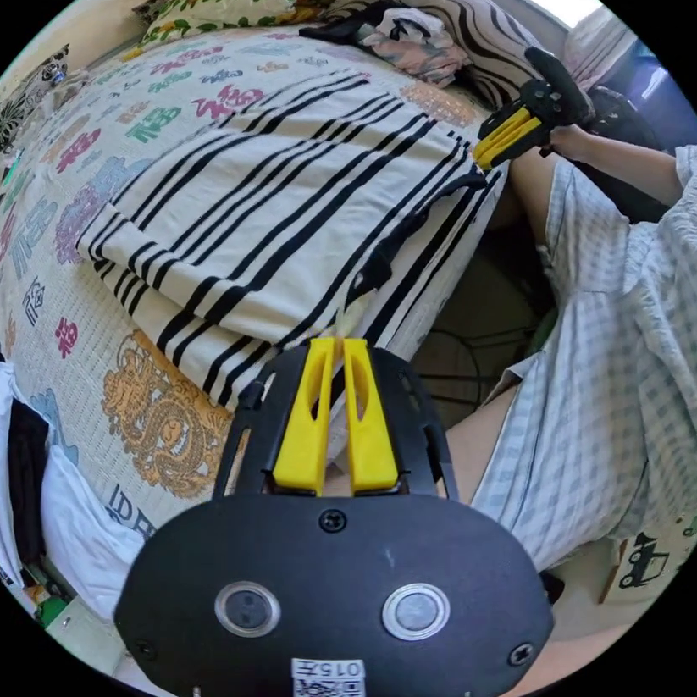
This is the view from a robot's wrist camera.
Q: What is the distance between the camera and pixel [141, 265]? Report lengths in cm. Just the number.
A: 14.2
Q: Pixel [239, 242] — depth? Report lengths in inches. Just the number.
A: 6.8
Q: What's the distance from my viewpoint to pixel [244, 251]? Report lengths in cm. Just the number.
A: 17.3
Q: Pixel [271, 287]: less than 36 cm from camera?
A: yep
